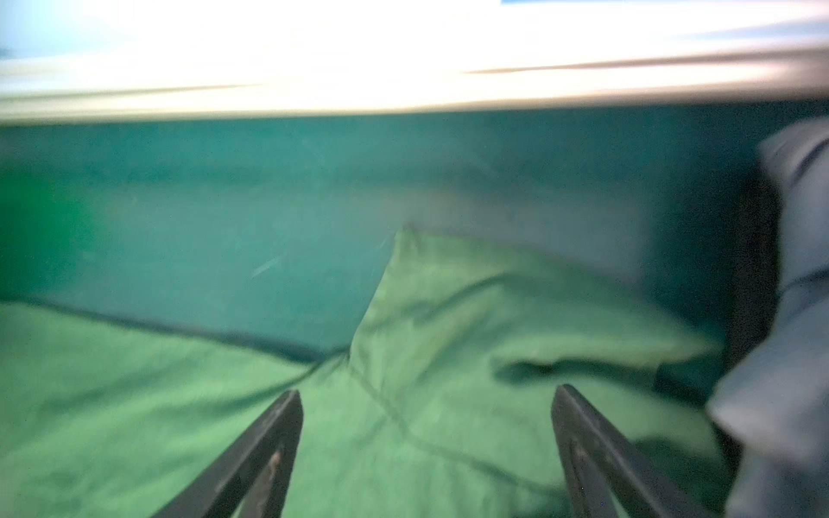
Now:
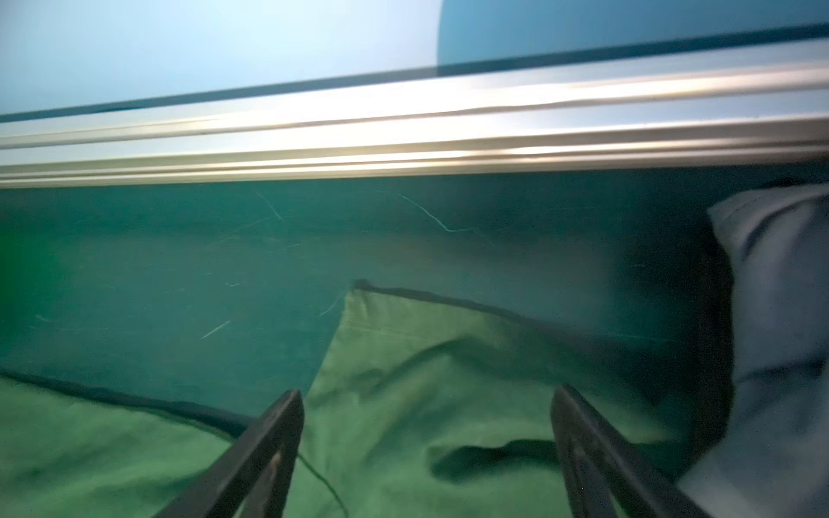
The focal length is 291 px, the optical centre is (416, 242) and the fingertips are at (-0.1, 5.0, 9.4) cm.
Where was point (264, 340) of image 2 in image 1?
[315, 275]
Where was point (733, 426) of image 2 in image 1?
[780, 322]
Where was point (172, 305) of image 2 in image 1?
[220, 244]
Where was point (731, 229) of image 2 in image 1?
[782, 159]
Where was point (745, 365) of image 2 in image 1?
[793, 273]
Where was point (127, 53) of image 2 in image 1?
out of view
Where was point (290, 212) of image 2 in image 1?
[336, 159]
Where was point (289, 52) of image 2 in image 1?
out of view
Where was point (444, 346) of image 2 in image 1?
[493, 279]
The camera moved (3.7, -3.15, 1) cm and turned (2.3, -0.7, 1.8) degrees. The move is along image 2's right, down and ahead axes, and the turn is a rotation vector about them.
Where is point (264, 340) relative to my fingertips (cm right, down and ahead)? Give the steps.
Same point in image 1: (315, 275)
Lens distortion: small
Corrected for the turn = (315, 275) rotated by (-2.3, 0.7, -1.8) degrees = (320, 290)
Shift in x = 320 - 264 = 56 px
Pixels from centre = 320 - 416 = -96 px
Depth = (focal length * move right - pixels from centre * move ahead) / shift = (291 * 3.7 - (-96) * 1) / 56 = (1076.7 - (-96)) / 56 = 1172.7 / 56 = 20.9 cm
Right of the camera ~ -11.0 cm
Down from the camera ~ 6.6 cm
Offset = (right, down, depth) - fingertips = (-11.0, 6.6, 20.9) - (-0.1, 5.0, 9.4) = (-10.9, 1.6, 11.5) cm
Is that point where the fingertips would close? no
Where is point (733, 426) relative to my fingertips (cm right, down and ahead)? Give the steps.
Same point in image 1: (780, 322)
Lens distortion: small
Corrected for the turn = (780, 322) rotated by (-2.3, 0.7, -1.8) degrees = (796, 324)
Shift in y = 324 - 426 = -102 px
Pixels from centre = 324 - 242 = 82 px
Depth = (focal length * move down - pixels from centre * move ahead) / shift = (291 * (-3.15) - 82 * 1) / (-102) = (-916.65 - 82) / (-102) = -998.65 / (-102) = 9.8 cm
Right of the camera ~ 10.7 cm
Down from the camera ~ 5.9 cm
Offset = (right, down, depth) - fingertips = (10.7, 5.9, 9.8) - (-0.1, 5.0, 9.4) = (10.8, 0.9, 0.4) cm
Is that point where the fingertips would close? no
